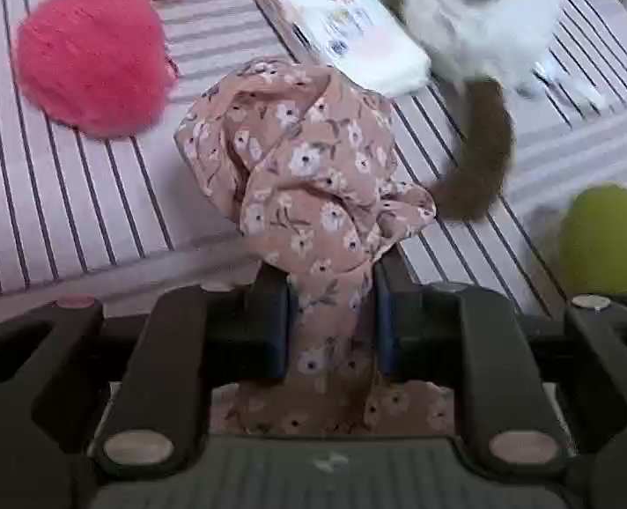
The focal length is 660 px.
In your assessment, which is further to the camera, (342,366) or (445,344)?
(342,366)

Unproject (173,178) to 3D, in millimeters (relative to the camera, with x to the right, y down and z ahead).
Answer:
(-50, -27, 233)

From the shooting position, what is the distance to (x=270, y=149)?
12.9 cm

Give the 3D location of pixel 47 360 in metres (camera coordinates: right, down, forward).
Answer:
(-0.036, 0.016, 0.084)

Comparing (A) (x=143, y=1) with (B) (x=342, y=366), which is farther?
(A) (x=143, y=1)

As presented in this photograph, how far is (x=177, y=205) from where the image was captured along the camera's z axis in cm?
22.9

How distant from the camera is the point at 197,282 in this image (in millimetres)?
217

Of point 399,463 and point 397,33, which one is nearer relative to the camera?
point 399,463

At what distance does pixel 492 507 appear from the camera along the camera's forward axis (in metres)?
0.056

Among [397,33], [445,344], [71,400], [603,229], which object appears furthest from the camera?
[397,33]

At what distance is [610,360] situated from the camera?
0.265 ft

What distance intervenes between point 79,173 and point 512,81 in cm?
17.6

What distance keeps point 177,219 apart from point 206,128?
3.68 inches

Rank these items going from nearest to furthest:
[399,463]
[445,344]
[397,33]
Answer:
1. [399,463]
2. [445,344]
3. [397,33]

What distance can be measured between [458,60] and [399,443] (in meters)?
0.209

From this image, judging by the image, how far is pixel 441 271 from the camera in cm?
23.5

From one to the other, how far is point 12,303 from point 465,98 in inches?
7.27

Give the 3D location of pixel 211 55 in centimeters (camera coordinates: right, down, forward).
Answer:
(-4.2, -8.1, 26.0)

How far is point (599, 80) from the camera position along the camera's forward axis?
297 millimetres

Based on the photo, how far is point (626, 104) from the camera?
293 millimetres

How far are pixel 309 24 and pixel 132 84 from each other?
0.255 ft

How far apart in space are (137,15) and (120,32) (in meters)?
0.011

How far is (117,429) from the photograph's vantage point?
69 mm
